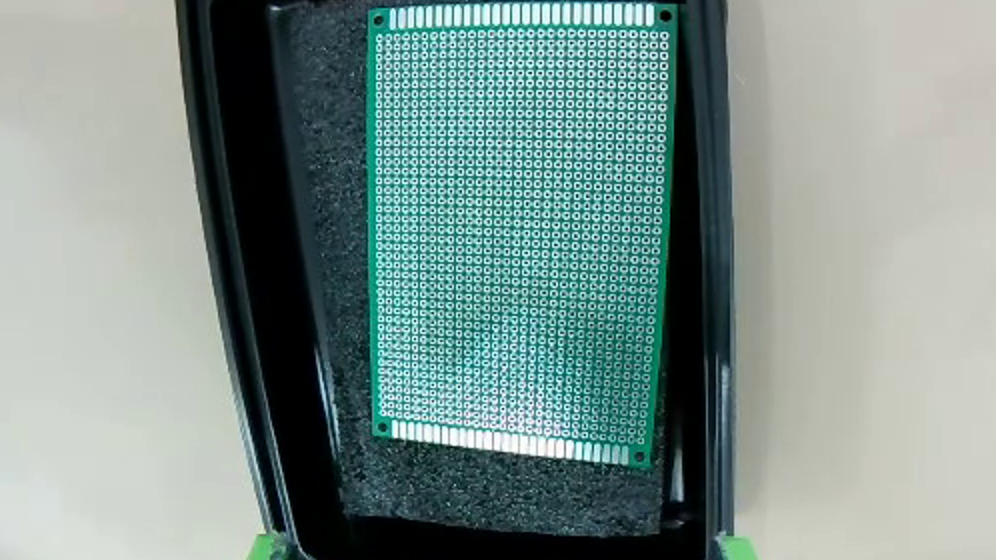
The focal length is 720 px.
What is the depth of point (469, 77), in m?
0.178
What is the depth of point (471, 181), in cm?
18.5
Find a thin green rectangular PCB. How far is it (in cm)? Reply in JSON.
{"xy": [521, 119], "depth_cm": 17.8}
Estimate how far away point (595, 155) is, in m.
0.176
